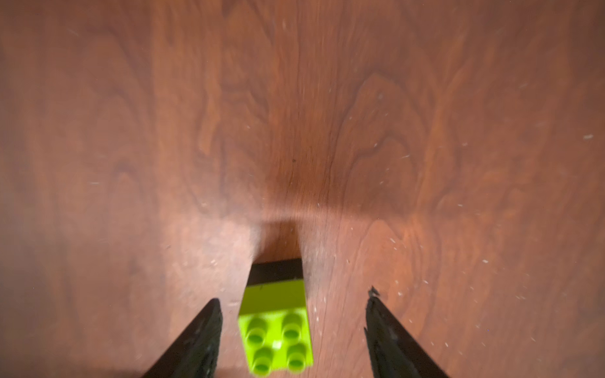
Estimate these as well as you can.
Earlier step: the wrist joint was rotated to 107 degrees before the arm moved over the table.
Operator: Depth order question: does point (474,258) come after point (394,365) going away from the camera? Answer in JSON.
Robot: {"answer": true}
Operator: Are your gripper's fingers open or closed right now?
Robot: The gripper's fingers are open.
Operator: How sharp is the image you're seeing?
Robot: Slightly blurry and soft
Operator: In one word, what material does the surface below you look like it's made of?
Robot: Wood
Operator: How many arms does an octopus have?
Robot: Eight arms
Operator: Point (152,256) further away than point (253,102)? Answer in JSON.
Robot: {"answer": true}
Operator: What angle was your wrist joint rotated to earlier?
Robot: My wrist joint was rotated to 107 degrees.
